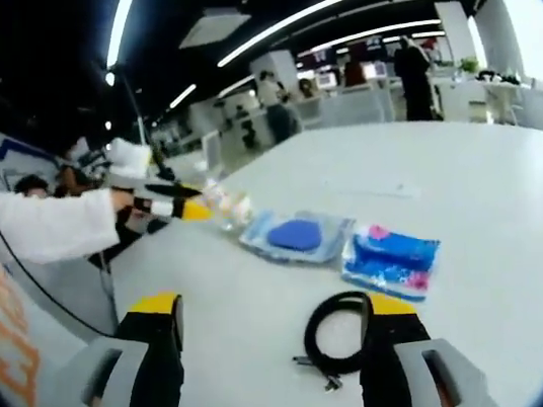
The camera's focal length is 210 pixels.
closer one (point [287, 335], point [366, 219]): point [287, 335]
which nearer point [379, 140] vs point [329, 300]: point [329, 300]
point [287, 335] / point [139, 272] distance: 445 mm
